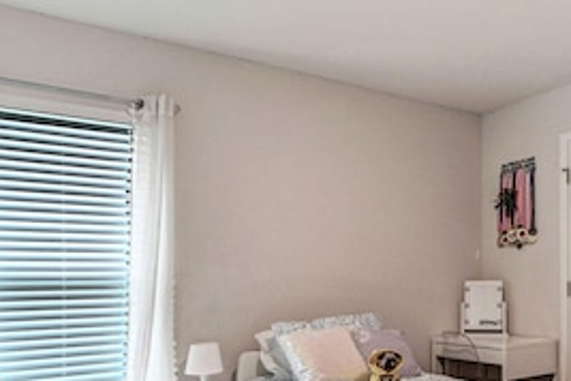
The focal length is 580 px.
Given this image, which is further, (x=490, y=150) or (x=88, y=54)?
(x=490, y=150)

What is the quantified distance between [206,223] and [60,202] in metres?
0.73

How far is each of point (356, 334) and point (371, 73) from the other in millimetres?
1717

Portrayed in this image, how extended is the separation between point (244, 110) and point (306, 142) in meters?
0.44

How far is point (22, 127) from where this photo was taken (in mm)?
3390

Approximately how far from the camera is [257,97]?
12.8 ft

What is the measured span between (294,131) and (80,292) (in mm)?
1577

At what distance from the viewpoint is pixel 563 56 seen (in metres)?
3.44

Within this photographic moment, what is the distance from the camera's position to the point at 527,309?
13.2 feet

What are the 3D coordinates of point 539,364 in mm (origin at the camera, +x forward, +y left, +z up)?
(3625, -1751, -1195)

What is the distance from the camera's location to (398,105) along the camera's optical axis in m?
4.36

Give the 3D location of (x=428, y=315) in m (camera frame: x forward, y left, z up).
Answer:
(4.22, -1.09, -0.95)

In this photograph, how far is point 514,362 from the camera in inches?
139

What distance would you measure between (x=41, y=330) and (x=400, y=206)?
2360mm

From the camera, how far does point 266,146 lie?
12.7 feet

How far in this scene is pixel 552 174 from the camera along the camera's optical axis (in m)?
3.92

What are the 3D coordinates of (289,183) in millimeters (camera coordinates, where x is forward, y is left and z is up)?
(3902, -61, 29)

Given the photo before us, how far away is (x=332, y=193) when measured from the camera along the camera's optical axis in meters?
4.02

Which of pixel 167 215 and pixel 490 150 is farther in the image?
pixel 490 150

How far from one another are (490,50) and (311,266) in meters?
1.75

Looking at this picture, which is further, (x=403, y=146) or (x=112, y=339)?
(x=403, y=146)
